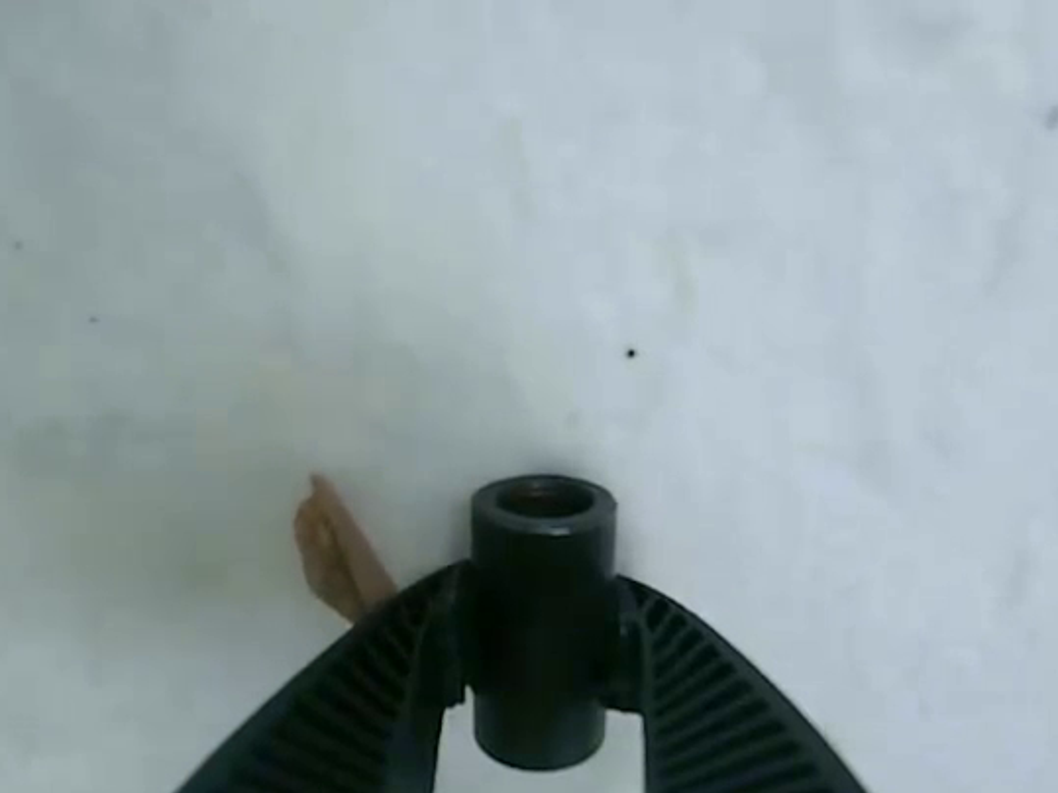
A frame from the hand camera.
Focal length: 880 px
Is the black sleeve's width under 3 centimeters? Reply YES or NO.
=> YES
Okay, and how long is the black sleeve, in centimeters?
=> ~3.9 centimeters
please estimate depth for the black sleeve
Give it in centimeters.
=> ~10.5 centimeters
